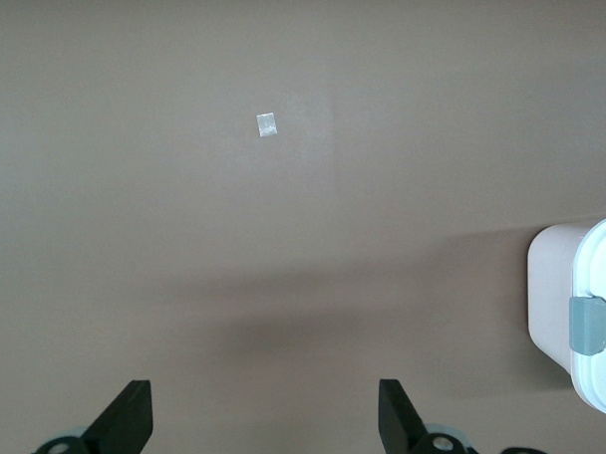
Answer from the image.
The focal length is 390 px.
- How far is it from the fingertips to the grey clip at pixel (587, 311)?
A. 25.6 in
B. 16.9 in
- B
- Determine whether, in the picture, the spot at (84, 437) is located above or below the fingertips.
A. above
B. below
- B
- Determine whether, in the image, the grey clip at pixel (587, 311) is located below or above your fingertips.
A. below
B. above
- B
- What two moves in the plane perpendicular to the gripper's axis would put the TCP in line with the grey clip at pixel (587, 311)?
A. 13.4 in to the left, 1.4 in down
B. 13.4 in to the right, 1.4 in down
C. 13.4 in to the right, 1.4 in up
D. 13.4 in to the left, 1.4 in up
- B
